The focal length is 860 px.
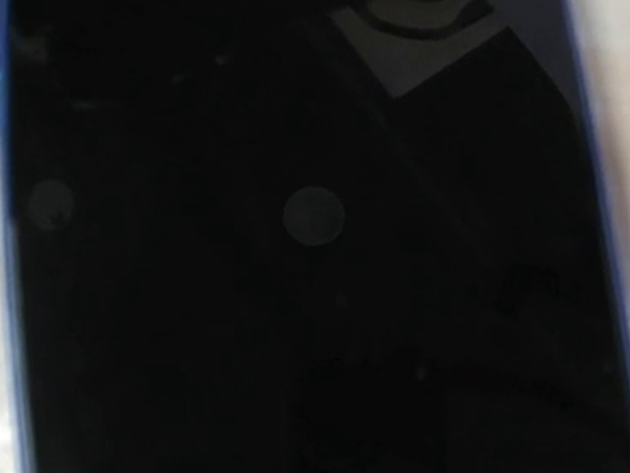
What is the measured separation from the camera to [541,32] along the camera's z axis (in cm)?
10.4

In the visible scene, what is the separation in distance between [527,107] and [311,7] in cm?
3.0

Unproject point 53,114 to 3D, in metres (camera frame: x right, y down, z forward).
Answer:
(-0.033, -0.016, 0.107)

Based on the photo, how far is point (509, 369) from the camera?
0.315ft

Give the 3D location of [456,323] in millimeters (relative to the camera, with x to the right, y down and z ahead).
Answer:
(16, 10, 98)

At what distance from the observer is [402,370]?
0.10 meters

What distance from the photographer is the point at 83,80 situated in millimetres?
108

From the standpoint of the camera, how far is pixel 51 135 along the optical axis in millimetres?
107

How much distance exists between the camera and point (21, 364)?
0.331 ft

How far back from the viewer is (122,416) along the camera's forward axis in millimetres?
99

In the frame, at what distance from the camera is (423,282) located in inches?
3.88

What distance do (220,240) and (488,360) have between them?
0.113 ft

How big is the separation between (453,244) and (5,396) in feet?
0.20

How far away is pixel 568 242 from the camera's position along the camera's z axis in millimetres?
99

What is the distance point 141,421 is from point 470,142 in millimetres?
51

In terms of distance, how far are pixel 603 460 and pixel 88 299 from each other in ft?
0.21

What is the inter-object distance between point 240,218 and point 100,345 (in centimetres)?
2.2

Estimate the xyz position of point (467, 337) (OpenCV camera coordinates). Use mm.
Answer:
(17, 11, 97)
